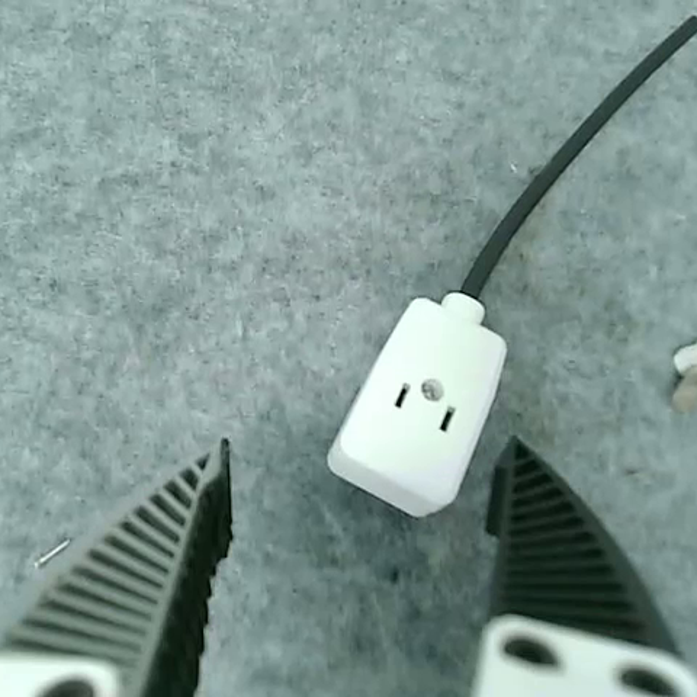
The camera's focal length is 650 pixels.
Edge to edge, the plug at pixel column 407, row 439 spans 3 centimetres.
In real life, the plug at pixel column 407, row 439 is about 6 centimetres long.
